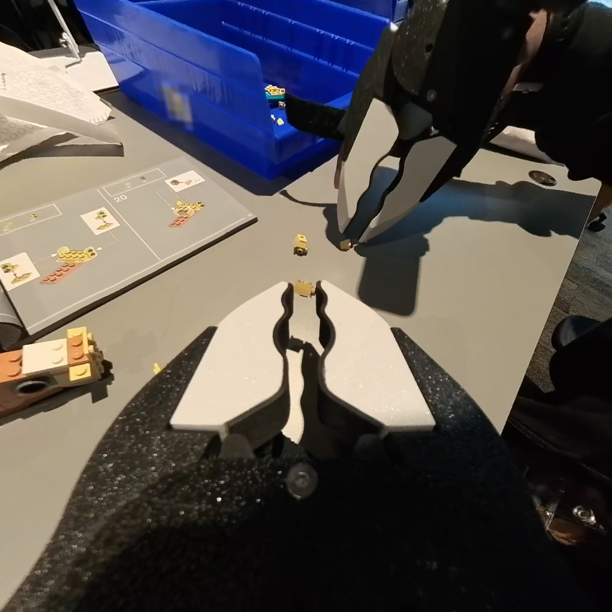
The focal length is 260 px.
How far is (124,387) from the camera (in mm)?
156

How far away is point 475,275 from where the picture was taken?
233mm

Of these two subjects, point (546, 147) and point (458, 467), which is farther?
point (546, 147)

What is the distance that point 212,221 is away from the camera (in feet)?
0.763

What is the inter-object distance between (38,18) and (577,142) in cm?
221.2

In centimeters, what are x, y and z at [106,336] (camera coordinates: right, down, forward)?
(-13.4, 2.0, 17.2)

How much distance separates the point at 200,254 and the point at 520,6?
0.811ft

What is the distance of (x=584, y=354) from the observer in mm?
218

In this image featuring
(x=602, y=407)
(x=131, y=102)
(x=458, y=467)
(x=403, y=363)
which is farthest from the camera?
(x=131, y=102)

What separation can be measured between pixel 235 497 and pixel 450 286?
0.756 ft

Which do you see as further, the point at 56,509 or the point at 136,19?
the point at 136,19

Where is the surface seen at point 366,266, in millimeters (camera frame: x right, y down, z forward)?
(54, -35, 227)

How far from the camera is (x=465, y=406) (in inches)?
2.64

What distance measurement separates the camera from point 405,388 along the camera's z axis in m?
0.072

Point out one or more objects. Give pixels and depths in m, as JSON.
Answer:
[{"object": "grey table", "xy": [463, 265], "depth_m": 0.239}, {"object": "small tan brick", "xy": [303, 288], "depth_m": 0.141}]

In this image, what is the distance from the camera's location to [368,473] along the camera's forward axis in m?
0.050

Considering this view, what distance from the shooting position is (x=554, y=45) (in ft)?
0.600

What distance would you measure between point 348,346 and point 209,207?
0.217 m
